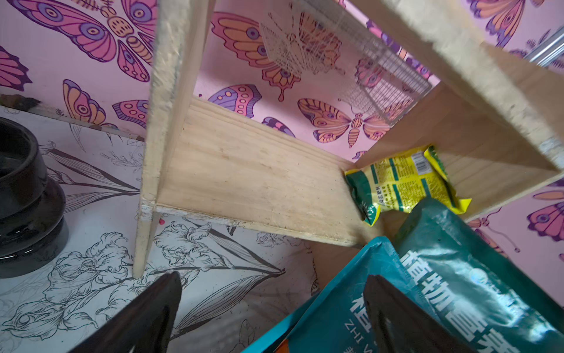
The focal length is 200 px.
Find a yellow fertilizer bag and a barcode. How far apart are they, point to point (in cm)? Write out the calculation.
Yellow fertilizer bag: pixel (408, 177), depth ~ 31.5 cm
Barcode: pixel (421, 163), depth ~ 31.1 cm
Difference across the image ~ 2.8 cm
Depth difference = 31.5 - 31.1 = 0.4 cm
Straight-line distance = sqrt(difference across the image**2 + depth difference**2) = sqrt(2.8**2 + 0.4**2) = 2.8 cm
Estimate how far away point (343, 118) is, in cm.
56.8
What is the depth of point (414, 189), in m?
0.306
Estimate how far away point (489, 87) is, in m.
0.126
